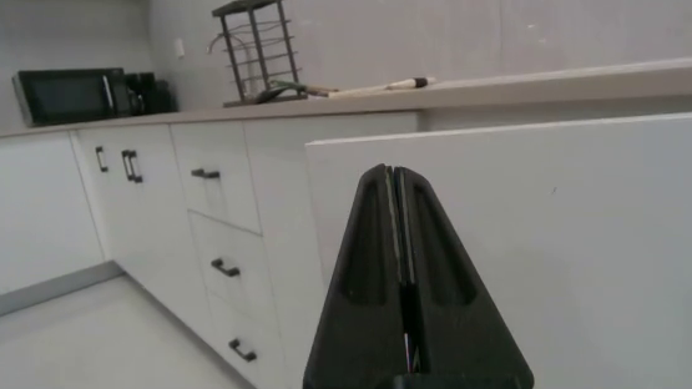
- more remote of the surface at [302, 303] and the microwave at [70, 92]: microwave at [70, 92]
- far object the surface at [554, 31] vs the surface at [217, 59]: surface at [217, 59]
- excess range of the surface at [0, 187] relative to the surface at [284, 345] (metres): 0.99
